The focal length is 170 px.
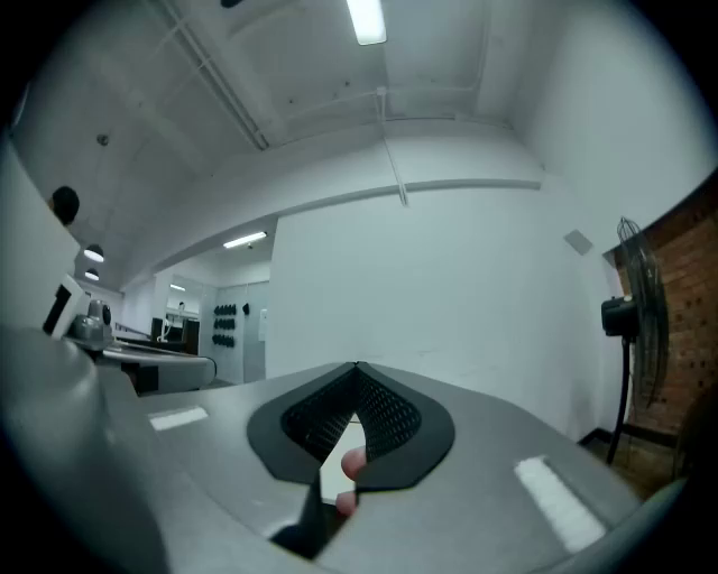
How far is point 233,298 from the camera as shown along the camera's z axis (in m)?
3.46

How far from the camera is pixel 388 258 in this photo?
3.326ft

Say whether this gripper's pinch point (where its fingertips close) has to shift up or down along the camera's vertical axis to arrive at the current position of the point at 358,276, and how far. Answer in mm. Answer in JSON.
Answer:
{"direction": "up", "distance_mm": 90}

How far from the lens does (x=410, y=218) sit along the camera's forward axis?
42.01 inches

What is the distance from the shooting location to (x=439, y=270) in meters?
0.93

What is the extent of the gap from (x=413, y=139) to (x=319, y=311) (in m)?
1.67

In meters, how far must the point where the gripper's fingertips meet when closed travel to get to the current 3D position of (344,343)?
0.87

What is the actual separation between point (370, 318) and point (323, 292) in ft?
1.11

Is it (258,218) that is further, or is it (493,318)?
(258,218)

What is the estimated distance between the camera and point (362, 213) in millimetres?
1153

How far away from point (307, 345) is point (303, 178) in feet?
4.55

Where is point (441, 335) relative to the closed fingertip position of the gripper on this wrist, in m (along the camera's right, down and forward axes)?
(0.442, 0.230, 0.719)

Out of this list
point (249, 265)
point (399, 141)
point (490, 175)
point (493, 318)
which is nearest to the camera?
point (493, 318)

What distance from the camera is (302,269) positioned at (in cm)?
112.1

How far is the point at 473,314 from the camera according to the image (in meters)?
0.82

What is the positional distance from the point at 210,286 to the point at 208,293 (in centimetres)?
18.7

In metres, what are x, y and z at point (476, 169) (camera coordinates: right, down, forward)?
(0.909, -0.880, 1.020)

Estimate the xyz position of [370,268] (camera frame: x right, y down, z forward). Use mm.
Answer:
(68, -85, 1019)

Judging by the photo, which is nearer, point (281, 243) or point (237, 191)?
point (281, 243)

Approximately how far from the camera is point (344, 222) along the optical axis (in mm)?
1162

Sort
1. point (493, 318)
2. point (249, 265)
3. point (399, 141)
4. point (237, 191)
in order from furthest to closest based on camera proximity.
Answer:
point (249, 265)
point (237, 191)
point (399, 141)
point (493, 318)

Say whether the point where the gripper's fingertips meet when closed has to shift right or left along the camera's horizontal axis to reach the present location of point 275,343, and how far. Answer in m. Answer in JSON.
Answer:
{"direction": "left", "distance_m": 0.543}

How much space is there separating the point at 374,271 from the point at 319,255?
401mm

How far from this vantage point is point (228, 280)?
3516 mm

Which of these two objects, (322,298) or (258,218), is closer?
(322,298)

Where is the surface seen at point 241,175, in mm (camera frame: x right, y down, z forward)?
(-1500, -1367, 1689)

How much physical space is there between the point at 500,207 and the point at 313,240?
1387 millimetres
